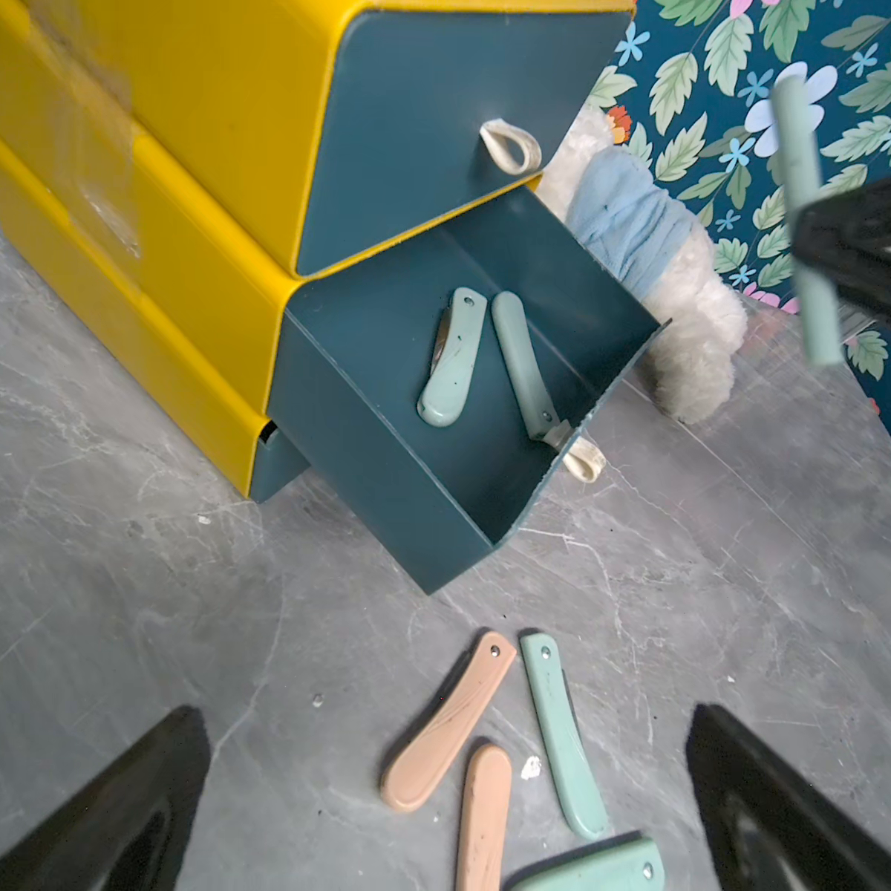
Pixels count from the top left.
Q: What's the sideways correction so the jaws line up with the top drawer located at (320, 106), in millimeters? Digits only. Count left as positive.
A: 32
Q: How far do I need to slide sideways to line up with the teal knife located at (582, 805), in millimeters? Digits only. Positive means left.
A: -66
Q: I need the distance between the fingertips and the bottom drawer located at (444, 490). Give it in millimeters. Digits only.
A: 79
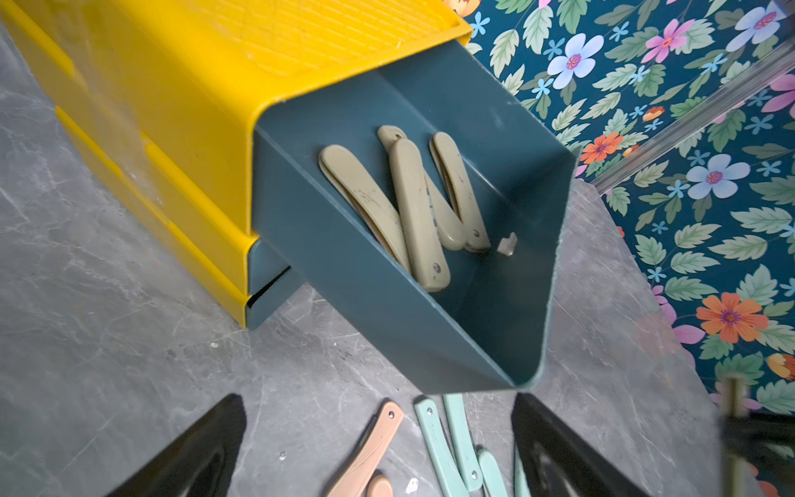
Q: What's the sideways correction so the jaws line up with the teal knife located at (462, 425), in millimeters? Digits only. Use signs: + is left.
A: -81
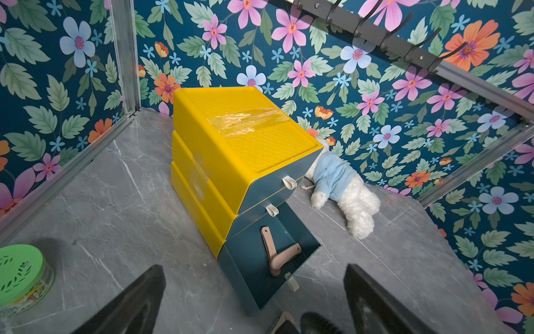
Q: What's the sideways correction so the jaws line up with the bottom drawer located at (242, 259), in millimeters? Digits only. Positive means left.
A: 32
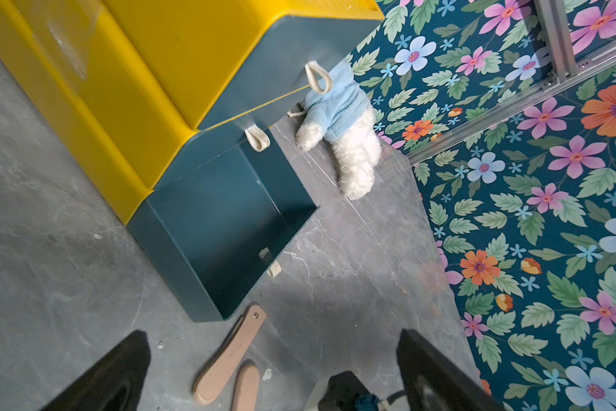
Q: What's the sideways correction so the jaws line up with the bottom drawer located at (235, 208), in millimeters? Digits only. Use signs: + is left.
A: 54
